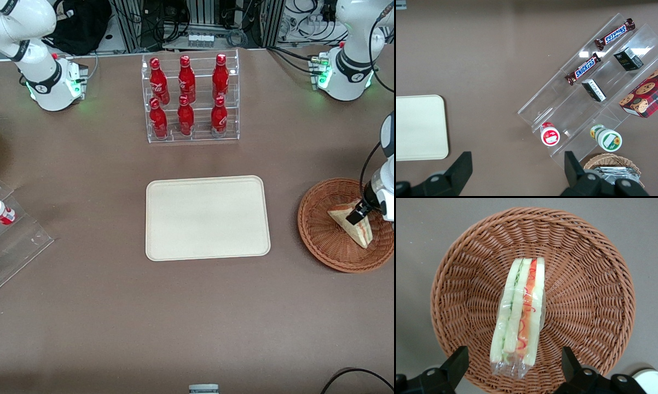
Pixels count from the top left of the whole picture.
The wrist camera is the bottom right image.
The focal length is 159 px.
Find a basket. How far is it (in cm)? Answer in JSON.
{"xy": [592, 279], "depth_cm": 25.3}
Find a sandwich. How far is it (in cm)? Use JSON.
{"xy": [519, 320], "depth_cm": 17.5}
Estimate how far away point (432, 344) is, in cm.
30.4
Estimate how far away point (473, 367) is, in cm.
26.0
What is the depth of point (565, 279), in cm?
25.4
